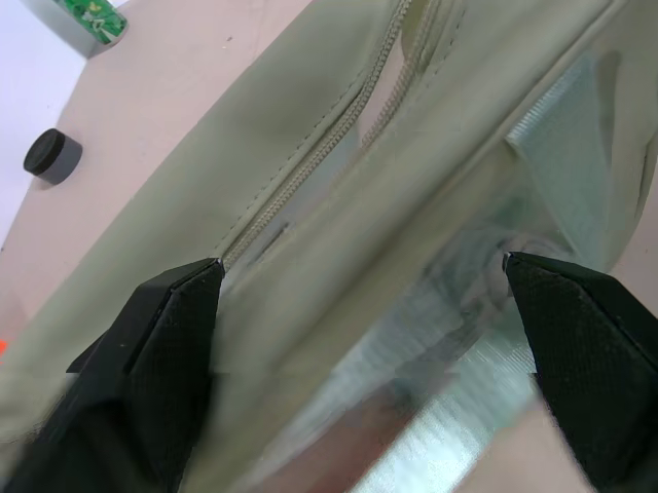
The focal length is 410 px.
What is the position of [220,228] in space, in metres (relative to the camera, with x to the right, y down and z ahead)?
(-0.029, -0.005, 0.109)

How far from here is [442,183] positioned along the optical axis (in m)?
0.083

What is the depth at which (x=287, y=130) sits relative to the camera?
11.1 centimetres

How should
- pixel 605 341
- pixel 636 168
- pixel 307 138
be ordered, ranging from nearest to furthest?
pixel 605 341
pixel 307 138
pixel 636 168

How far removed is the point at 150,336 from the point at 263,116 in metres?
0.070

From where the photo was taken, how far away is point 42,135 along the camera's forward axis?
51.4cm

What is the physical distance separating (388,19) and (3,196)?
61.8cm

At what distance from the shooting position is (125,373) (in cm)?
5.7

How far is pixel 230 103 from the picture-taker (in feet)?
0.367

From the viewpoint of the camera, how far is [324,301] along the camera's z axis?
0.286ft

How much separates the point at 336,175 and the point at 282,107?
3.0 cm

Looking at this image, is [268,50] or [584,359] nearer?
[584,359]

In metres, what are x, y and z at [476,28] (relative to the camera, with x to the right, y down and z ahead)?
(0.032, -0.048, 0.087)

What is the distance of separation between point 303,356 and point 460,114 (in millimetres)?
61

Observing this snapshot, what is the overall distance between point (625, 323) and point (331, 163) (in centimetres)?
6.8

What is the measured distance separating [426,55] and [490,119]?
0.023 m

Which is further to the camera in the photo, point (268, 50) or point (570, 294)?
point (268, 50)

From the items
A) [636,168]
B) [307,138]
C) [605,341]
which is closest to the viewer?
[605,341]

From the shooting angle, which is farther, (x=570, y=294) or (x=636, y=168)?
(x=636, y=168)

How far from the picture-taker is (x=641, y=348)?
0.060m

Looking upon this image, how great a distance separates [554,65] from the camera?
8.3 centimetres

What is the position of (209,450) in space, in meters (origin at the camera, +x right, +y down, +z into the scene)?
(-0.024, 0.040, 0.079)

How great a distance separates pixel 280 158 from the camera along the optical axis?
110 millimetres
